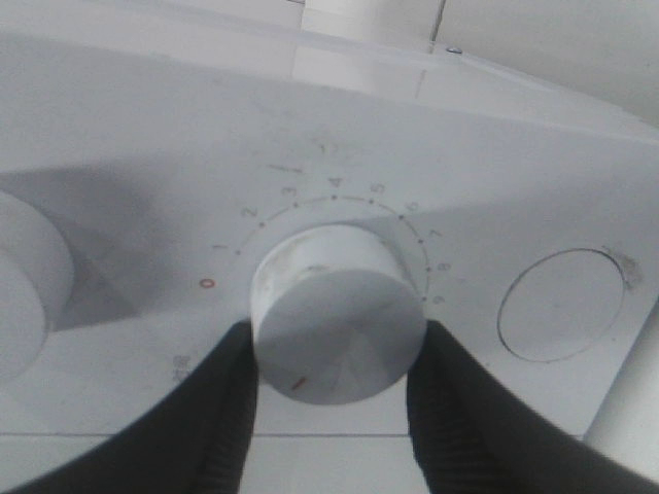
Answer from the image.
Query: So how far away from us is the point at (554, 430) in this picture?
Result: 3.0 inches
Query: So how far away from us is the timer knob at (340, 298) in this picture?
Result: 4.0 inches
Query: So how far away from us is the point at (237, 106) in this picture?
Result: 3.9 inches
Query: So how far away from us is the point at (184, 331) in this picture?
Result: 4.7 inches
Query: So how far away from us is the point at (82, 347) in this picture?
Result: 4.6 inches
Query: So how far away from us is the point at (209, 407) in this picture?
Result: 3.2 inches
